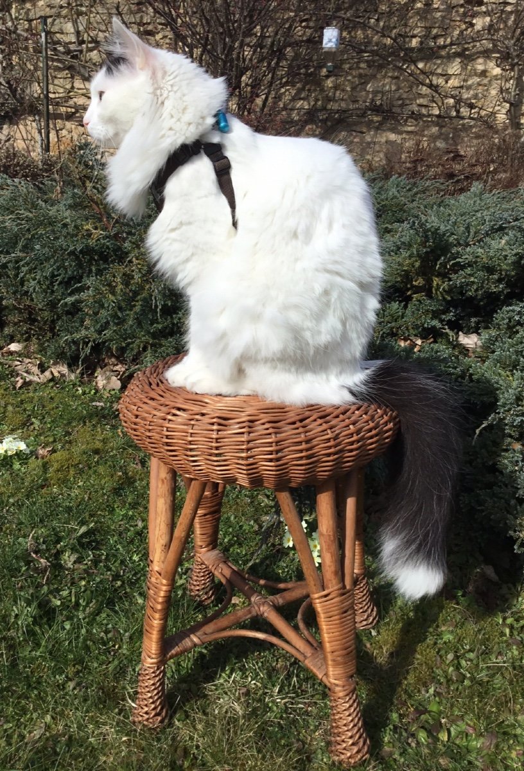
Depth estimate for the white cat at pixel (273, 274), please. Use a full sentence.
From where the picture was taken, the white cat at pixel (273, 274) is about 80.6 cm away.
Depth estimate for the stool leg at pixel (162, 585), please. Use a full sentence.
From where the picture was taken, the stool leg at pixel (162, 585) is about 90.3 cm away.
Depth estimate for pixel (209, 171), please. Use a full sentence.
From where the picture was taken, pixel (209, 171) is about 82.6 cm away.
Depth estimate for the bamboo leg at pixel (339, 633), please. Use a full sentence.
From where the picture was taken, the bamboo leg at pixel (339, 633) is about 86.3 cm away.
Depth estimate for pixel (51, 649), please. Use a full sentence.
From where the picture was taken, pixel (51, 649) is about 101.4 cm away.
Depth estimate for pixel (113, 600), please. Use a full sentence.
From where the picture was taken, pixel (113, 600) is about 111.4 cm away.
